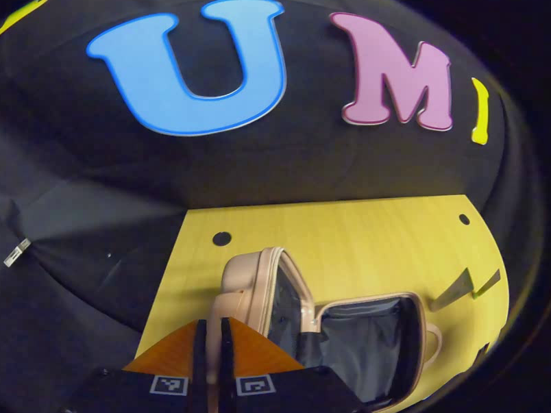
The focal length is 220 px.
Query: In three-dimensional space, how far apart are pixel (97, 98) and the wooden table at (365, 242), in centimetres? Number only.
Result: 67
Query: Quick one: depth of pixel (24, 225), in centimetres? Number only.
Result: 24
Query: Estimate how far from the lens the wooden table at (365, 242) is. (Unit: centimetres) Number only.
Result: 52
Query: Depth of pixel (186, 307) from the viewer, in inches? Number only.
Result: 16
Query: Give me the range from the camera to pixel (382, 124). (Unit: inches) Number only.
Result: 15
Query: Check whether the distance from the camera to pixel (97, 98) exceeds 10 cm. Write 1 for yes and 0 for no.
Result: 1
